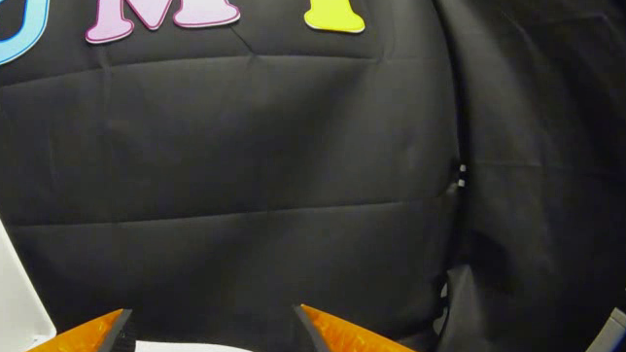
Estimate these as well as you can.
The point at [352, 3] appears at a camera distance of 69.4 cm.
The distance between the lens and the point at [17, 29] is 39.5 cm.
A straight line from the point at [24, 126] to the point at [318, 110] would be 66.8 cm long.
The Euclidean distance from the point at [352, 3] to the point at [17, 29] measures 83.6 cm.
